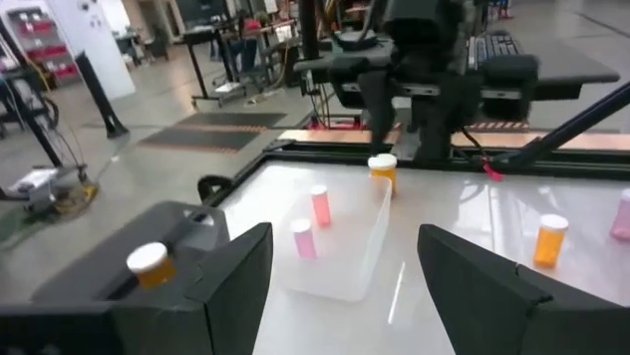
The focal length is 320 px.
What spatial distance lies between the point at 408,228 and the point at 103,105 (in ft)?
13.976

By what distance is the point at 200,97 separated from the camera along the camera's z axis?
458.3 centimetres

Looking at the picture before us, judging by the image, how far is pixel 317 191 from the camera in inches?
18.82

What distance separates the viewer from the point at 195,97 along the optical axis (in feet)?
15.230

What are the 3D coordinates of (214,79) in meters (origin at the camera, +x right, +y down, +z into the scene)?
(-1.474, -1.442, 4.755)

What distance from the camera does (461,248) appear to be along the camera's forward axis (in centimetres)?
8.3

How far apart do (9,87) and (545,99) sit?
355.5cm

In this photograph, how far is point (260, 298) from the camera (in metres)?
0.090

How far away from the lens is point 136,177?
280.0cm

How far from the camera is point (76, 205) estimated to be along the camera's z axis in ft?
8.266

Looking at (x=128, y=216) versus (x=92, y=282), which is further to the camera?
(x=128, y=216)

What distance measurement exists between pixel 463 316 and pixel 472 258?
0.015 metres

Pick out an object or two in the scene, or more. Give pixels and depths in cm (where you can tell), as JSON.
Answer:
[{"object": "amber bottle", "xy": [382, 171], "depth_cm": 51.0}, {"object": "clear bin", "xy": [347, 272]}]

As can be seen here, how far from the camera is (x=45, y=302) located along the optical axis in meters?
0.350

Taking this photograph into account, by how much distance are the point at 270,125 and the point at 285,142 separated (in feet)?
8.706

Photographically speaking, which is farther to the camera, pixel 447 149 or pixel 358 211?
pixel 447 149

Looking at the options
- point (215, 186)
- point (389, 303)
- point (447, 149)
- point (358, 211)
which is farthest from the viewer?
point (215, 186)

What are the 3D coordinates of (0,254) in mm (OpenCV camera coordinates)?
(-2070, 509, 2118)
